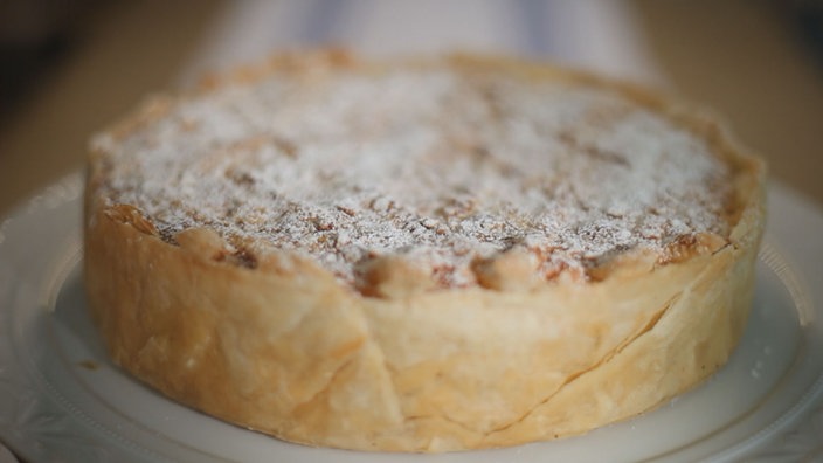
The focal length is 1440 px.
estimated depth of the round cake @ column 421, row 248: 0.476m.
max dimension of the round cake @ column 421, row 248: 0.225m.
